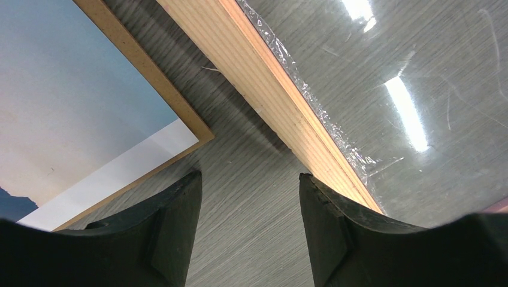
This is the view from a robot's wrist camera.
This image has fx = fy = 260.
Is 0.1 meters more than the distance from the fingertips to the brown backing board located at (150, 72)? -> Yep.
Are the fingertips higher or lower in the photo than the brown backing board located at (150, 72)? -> Lower.
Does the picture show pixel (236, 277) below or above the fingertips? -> Below.
